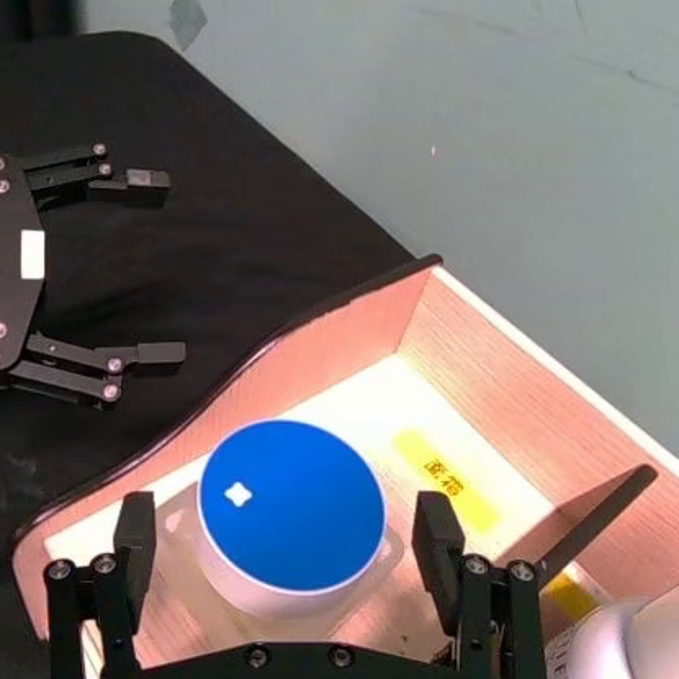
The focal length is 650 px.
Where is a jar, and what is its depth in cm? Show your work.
Pixel: (292, 506)
Endpoints: (198, 519), (385, 519)
Size in pixels = 385 - 198 = 187 px
Physical size ≈ 5.1 cm
Distance from the camera = focal length · physical size / size in pixels = 650 · 5.1 / 187 = 17.7 cm
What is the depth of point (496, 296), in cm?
45.4
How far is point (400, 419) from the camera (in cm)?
27.5
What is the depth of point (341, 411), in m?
0.274
